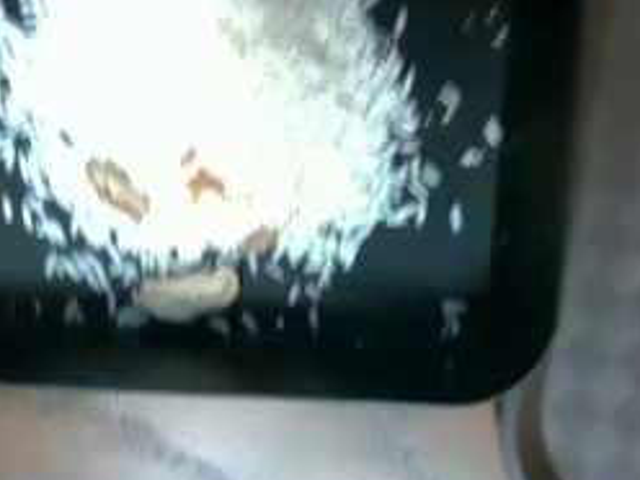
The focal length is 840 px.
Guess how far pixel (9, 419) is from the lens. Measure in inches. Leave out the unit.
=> 9.8
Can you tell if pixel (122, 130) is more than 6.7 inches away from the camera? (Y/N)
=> Y
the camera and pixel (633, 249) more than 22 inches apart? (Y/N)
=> N
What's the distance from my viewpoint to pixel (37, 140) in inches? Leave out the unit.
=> 9.4
